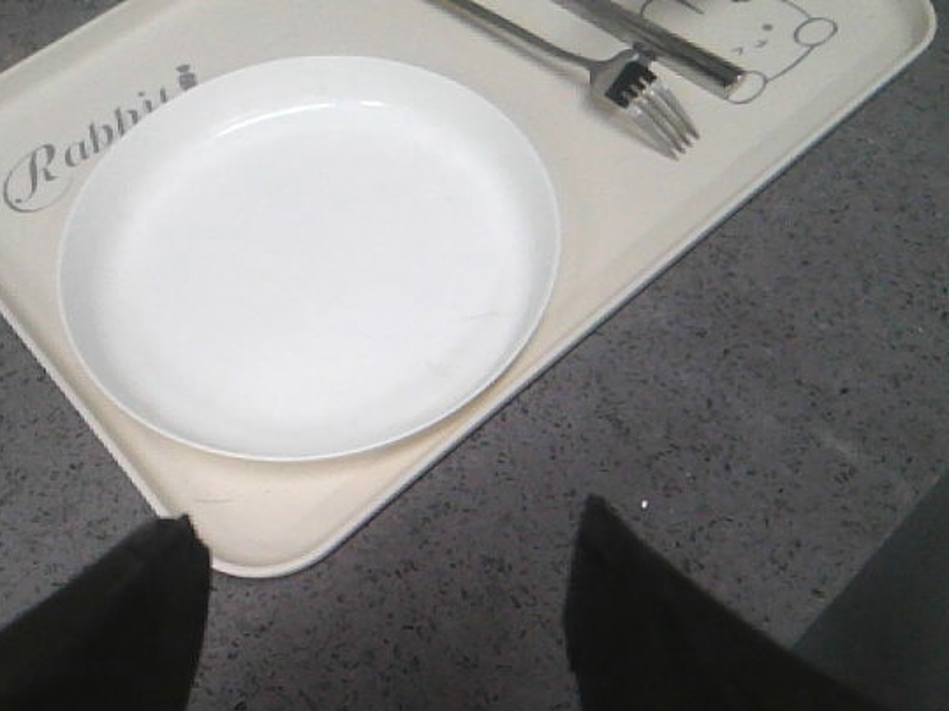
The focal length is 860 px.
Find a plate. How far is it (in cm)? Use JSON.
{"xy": [308, 259], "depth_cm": 33.4}
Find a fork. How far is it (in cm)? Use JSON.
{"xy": [622, 80], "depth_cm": 35.0}
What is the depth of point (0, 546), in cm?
29.0
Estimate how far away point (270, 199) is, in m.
0.350
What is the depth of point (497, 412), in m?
0.300
